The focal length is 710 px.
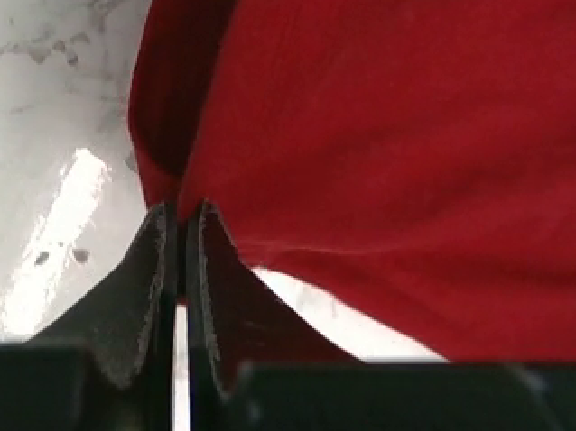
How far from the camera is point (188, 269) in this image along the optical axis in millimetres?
109

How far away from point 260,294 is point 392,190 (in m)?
0.152

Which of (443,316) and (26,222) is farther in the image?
(443,316)

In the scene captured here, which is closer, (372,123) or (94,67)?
(94,67)

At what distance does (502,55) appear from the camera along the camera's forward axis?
24.5 centimetres

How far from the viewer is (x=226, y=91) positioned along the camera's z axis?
0.208 m

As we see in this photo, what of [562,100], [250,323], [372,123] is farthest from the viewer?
[562,100]

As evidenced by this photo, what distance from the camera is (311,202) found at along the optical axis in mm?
229

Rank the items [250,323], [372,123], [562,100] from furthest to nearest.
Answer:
[562,100]
[372,123]
[250,323]

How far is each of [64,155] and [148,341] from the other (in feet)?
0.431

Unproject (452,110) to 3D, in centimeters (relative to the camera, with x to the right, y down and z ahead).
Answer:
(5.4, -3.6, 24.4)

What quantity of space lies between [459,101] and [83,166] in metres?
0.126

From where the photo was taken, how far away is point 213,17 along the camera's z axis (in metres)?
0.200

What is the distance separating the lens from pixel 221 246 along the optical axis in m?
0.116

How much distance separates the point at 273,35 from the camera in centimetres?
20.9

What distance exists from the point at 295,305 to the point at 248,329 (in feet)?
0.569

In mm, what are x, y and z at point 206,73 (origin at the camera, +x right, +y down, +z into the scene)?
(-24, -42, 204)

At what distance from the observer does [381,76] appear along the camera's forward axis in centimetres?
22.9

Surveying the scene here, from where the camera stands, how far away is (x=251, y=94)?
212mm

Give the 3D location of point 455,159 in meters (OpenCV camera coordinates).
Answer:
(0.057, -0.020, 0.251)

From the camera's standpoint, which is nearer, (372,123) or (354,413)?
(354,413)

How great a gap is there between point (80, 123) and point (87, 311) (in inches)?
4.76

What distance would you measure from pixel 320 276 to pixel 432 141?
2.32 inches
